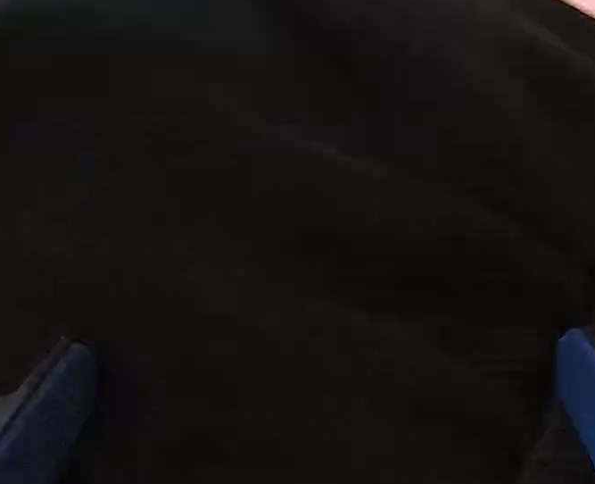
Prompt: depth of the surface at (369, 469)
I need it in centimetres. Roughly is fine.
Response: Approximately 11 cm.

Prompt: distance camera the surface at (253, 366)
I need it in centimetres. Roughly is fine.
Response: The camera is 12 cm from the surface at (253, 366).

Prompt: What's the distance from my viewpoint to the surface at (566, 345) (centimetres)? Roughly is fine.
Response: About 11 cm.

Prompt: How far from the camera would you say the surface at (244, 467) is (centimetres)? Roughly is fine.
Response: Depth: 11 cm.

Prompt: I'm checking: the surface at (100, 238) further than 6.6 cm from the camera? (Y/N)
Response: Y

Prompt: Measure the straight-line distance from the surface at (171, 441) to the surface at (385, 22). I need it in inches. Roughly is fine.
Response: Around 5 in, point to point.

